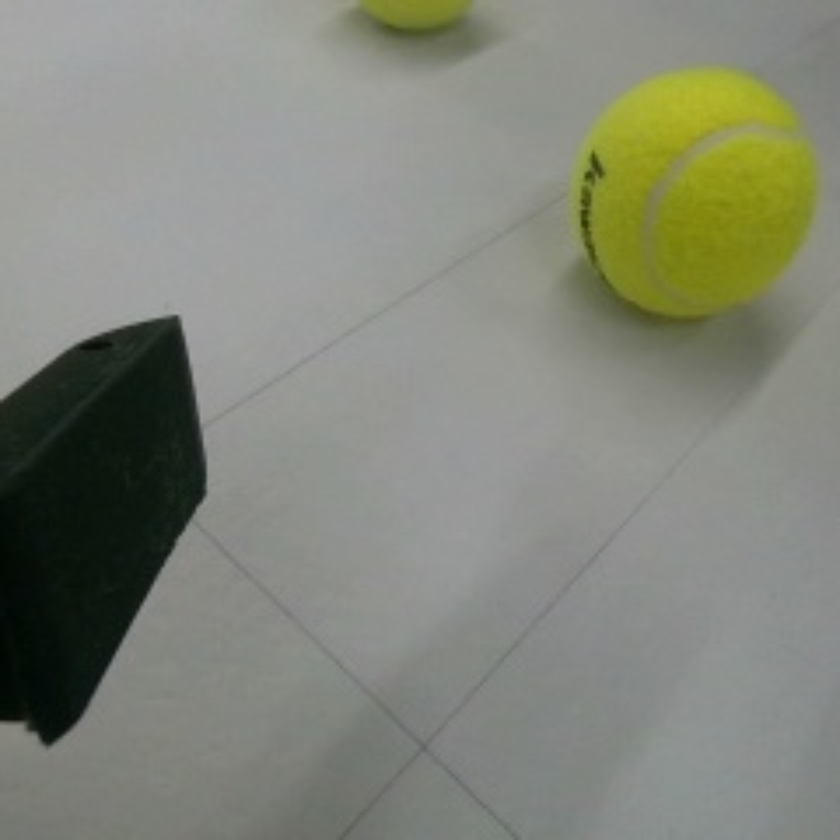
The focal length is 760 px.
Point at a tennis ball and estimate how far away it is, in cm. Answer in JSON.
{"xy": [694, 176], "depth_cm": 18.4}
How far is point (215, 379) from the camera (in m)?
0.195
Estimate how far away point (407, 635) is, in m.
0.155
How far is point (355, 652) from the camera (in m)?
0.151
